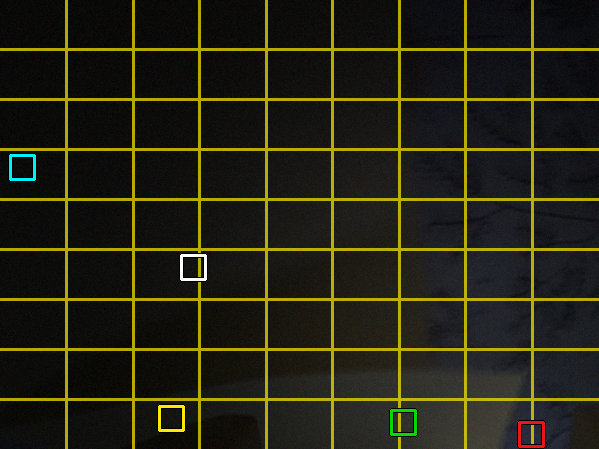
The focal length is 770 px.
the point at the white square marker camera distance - 16 cm
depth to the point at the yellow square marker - 16 cm
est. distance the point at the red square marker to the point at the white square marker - 13 cm
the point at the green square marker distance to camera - 20 cm
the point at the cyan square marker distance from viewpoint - 14 cm
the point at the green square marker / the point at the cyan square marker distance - 11 cm
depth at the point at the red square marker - 23 cm
